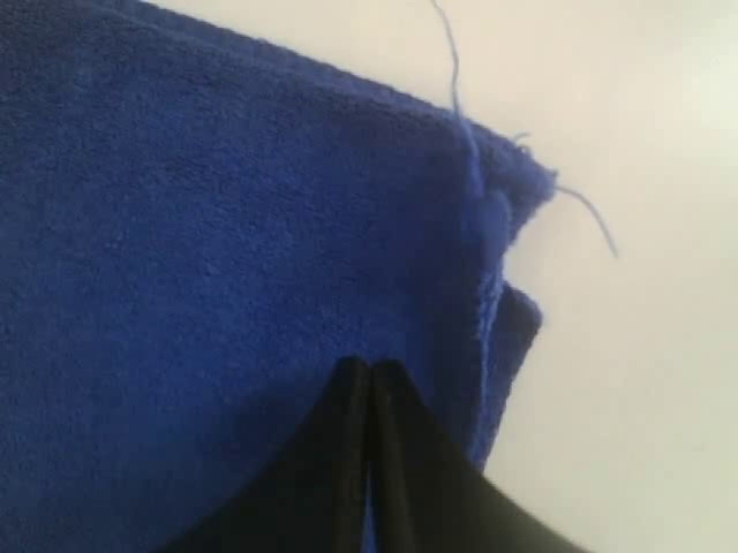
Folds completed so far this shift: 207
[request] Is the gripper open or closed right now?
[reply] The gripper is closed.
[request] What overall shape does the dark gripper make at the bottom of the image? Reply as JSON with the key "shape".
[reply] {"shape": "triangular"}
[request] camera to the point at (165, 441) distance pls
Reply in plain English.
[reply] The picture puts the point at (165, 441) at a depth of 12.9 centimetres.
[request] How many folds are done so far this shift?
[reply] 207 folds
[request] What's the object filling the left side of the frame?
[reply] a blue towel
